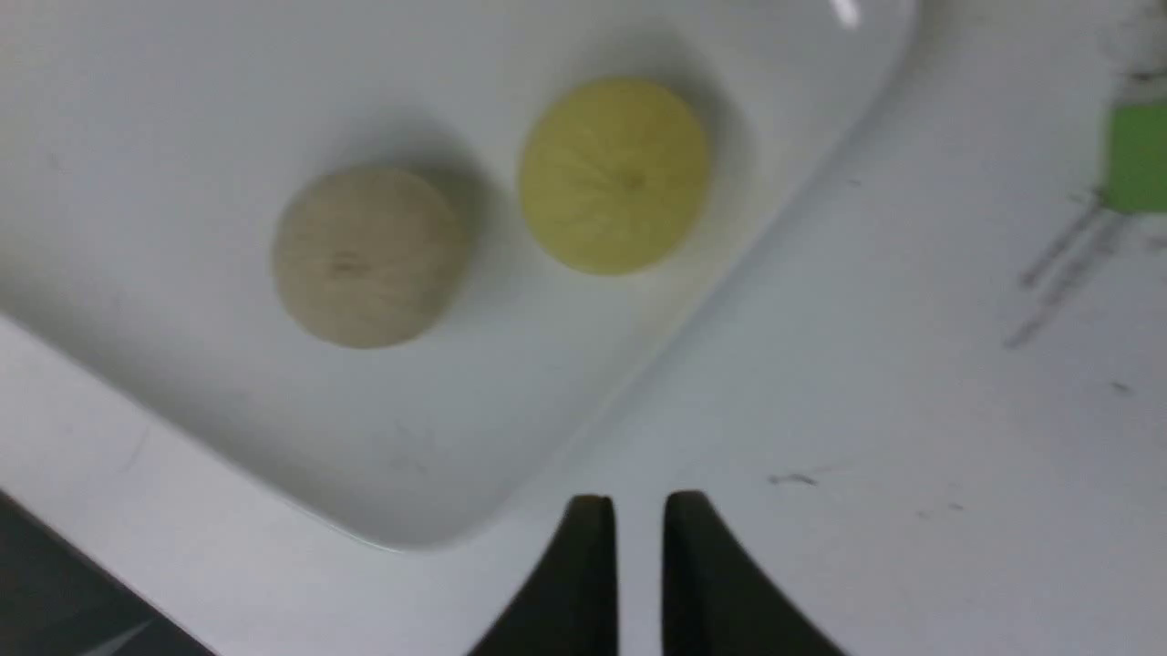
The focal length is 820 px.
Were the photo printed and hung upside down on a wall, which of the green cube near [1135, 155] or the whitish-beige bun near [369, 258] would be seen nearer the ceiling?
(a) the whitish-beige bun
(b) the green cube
a

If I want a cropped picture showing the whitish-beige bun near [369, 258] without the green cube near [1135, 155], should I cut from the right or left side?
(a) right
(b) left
a

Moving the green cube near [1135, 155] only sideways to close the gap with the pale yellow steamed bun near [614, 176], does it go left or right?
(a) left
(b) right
a

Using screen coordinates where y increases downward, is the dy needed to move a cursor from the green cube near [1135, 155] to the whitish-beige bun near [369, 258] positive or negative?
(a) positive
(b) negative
a

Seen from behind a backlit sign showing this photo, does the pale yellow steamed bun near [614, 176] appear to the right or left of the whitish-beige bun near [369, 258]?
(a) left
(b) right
a

